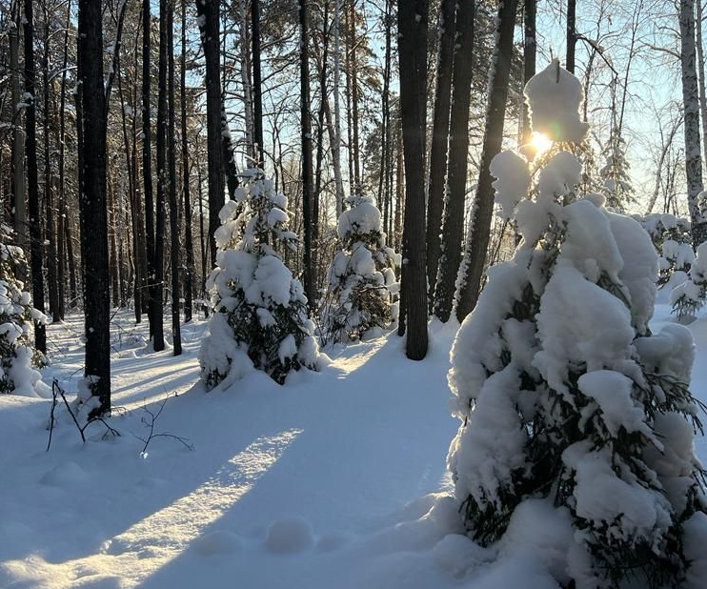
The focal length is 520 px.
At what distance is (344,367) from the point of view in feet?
21.7

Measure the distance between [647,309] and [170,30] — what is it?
40.4 ft

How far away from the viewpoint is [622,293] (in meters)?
2.34

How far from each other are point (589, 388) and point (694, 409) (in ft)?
1.73

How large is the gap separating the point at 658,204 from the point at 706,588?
128ft

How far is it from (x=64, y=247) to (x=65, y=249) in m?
1.23

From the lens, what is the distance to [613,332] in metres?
2.11

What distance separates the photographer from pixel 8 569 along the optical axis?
261 centimetres

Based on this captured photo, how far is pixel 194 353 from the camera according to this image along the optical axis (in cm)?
1201

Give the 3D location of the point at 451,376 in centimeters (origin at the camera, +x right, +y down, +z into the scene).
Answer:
(51, 43, 272)

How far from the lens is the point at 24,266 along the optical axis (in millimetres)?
10555

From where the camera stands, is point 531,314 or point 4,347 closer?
point 531,314

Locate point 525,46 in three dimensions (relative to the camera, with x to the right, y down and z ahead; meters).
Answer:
(2.77, -4.00, 8.30)

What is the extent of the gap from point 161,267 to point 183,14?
6.42m

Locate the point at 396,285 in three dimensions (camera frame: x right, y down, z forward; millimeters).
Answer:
(822, -172, 9818)

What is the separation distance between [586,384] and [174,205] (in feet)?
36.0

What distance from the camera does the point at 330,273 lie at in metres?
11.2

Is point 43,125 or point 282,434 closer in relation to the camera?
point 282,434

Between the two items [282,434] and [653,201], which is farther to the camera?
[653,201]

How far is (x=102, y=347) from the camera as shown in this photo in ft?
17.2

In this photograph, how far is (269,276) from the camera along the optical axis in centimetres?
621

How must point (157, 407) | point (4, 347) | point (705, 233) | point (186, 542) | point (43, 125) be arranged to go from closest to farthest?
point (186, 542) < point (157, 407) < point (4, 347) < point (705, 233) < point (43, 125)

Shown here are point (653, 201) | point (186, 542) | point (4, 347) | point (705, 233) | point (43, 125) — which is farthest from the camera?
point (653, 201)
